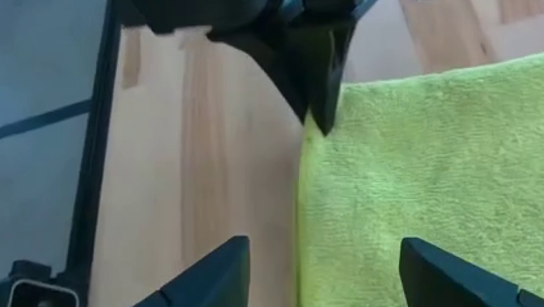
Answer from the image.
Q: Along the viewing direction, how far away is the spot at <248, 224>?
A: ~0.247 m
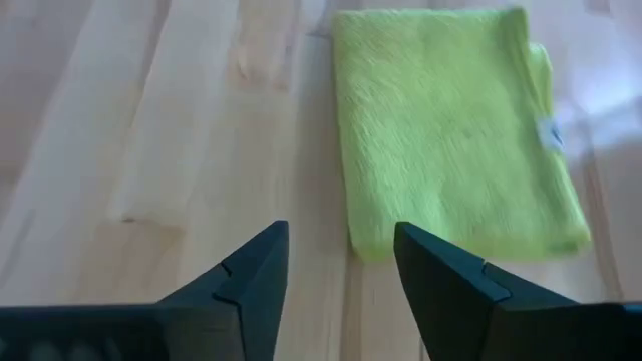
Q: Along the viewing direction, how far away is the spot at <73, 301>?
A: ~0.156 m
